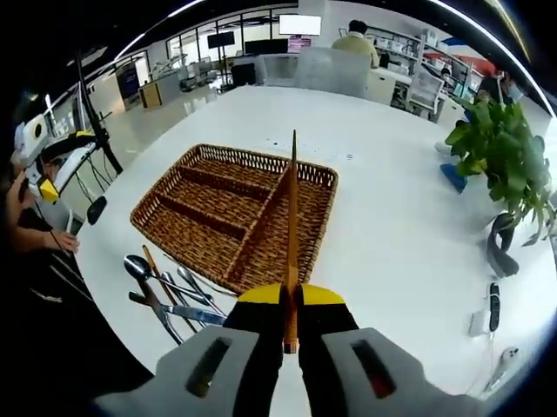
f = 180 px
Depth to the wicker tray at (187, 188), please. Answer in m. 0.375 meters
Pixel (373, 160) is how far from the camera? Answer in m. 0.445 meters
how far away is pixel (254, 206) from the camera in this shot
Answer in m. 0.338 meters
Work out which of pixel (309, 209) and pixel (256, 265) is closer to the camera. pixel (256, 265)
Estimate the camera's range to pixel (412, 301). Answer in m. 0.223 meters
is the camera less than 0.4 meters away from pixel (338, 131) no
How far is pixel (266, 204) from where the picture was taken? Answer in m. 0.289 meters
